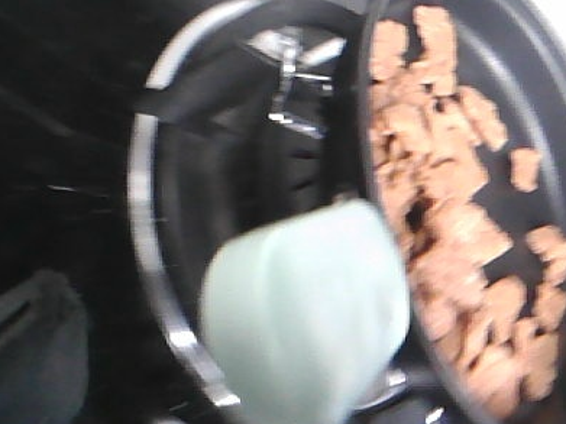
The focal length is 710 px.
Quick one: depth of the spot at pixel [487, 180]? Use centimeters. 25.9 cm
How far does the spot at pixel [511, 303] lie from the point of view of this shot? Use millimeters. 245 mm
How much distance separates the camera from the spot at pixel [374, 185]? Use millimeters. 177 mm
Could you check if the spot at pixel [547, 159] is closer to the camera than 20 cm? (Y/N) N
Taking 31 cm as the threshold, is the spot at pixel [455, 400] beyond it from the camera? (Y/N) N
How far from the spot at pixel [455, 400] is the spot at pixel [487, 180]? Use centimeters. 10.4 cm
